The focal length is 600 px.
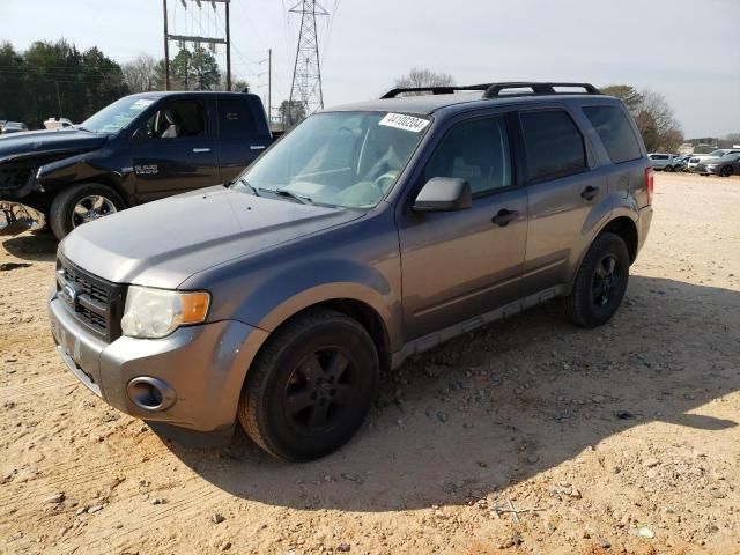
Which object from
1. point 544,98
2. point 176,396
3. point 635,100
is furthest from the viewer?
point 635,100

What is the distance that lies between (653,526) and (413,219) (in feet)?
6.05

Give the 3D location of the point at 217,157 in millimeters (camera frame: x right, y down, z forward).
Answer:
(-1959, -1542, 7691)

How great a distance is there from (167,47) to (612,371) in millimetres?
33578

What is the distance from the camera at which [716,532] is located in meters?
2.57

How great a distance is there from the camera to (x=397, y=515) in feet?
8.75

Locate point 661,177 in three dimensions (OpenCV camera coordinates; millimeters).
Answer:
(13914, -4766, 28453)

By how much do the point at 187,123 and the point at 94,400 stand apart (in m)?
4.95

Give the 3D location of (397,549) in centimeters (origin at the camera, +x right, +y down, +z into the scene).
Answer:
(11, 112, 246)

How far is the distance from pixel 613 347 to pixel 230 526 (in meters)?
3.18

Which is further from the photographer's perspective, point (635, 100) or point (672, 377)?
point (635, 100)

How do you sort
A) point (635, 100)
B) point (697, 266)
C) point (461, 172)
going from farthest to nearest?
point (635, 100) → point (697, 266) → point (461, 172)

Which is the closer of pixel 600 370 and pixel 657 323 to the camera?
pixel 600 370

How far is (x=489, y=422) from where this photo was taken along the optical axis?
346 cm

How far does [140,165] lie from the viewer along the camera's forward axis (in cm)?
720

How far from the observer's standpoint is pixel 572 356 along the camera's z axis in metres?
4.37

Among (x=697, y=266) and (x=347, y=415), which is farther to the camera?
(x=697, y=266)

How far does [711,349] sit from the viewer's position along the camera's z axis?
14.9 ft

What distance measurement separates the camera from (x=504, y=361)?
14.0 ft

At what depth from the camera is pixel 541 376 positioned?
4062 millimetres

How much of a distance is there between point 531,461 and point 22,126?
1563 inches

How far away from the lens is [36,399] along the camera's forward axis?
11.8 ft

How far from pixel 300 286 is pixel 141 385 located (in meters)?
0.81
